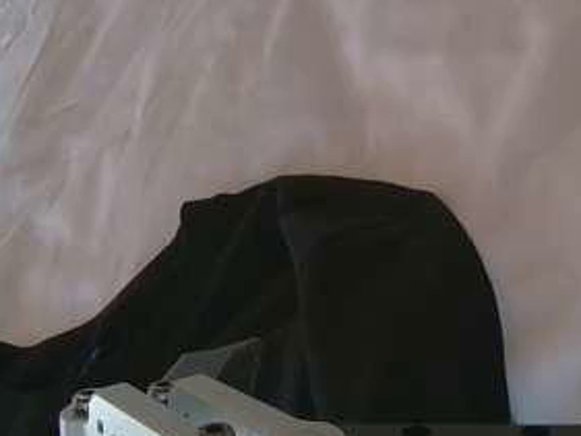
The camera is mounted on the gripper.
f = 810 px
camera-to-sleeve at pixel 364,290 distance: 32.5cm
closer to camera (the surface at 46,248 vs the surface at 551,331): The surface at 551,331
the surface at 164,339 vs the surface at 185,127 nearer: The surface at 164,339
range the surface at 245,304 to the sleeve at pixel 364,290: 9.8cm
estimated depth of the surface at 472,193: 33.5cm
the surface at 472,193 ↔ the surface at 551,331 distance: 8.5cm
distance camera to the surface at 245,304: 40.7cm
